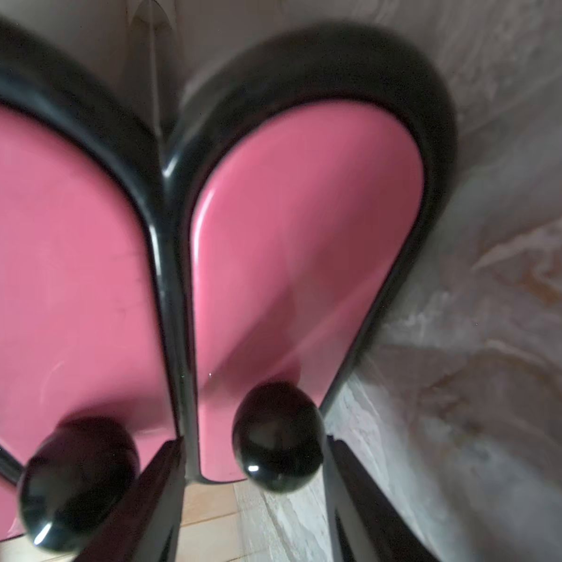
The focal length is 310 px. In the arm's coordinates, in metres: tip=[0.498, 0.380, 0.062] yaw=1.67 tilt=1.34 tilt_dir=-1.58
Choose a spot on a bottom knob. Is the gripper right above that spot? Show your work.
Bottom knob: at (277, 437)
Going straight down, the gripper lands at: (258, 456)
Offset right in the image ≈ 0.004 m
Offset up in the image ≈ 0.011 m
Image right, in the arm's axes = (cos(yaw), sin(yaw)) = (cos(1.67), sin(1.67)) = (-0.099, 0.995)
Image up, in the arm's axes = (-sin(yaw), cos(yaw)) = (-0.995, -0.099)
Move = offset right × image right + offset up × image up = 0.004 × (-0.099, 0.995) + 0.011 × (-0.995, -0.099) = (-0.011, 0.003) m
New position = tip + move = (0.498, 0.380) + (-0.011, 0.003) = (0.487, 0.383) m
Distance to move = √((-0.011)² + 0.003²) = 0.011 m
Lined up (within 0.02 m)? 0.011 < 0.02, so yes
